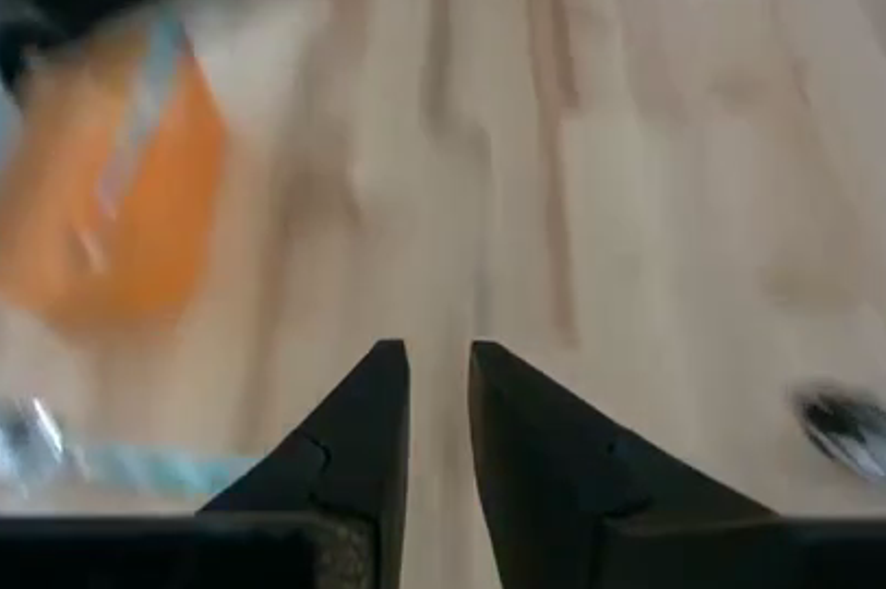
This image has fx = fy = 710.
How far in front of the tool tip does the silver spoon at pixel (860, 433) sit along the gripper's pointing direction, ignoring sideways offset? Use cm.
Looking down the gripper's axis, the fingertips are behind the silver spoon at pixel (860, 433) by 14.5 centimeters.
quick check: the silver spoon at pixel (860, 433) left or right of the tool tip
Relative to the end effector, the silver spoon at pixel (860, 433) falls on the right.
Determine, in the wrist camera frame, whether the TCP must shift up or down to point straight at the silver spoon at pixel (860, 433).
In the wrist camera frame, the gripper points at the silver spoon at pixel (860, 433) by going down.
